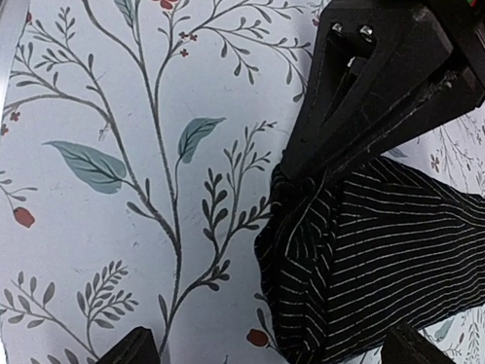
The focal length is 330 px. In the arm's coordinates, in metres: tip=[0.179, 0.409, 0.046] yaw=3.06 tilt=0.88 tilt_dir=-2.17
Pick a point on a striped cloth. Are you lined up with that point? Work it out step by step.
Striped cloth: pixel (383, 249)
Going straight down, the gripper lands at: (224, 327)
Error right in the picture ≈ 0.084 m
Error up in the picture ≈ 0.032 m
Picture right, in the arm's axes = (cos(yaw), sin(yaw)) = (cos(3.06), sin(3.06)) = (-0.997, 0.082)
Picture up, in the arm's axes = (-sin(yaw), cos(yaw)) = (-0.082, -0.997)
Move = error right × picture right + error up × picture up = 0.084 × (-0.997, 0.082) + 0.032 × (-0.082, -0.997) = (-0.086, -0.025) m
Target = tip + move = (0.179, 0.409) + (-0.086, -0.025) = (0.093, 0.384) m
Distance to move = √((-0.086)² + (-0.025)²) = 0.090 m
Lined up (within 0.02 m)? 0.090 ≥ 0.02, so no
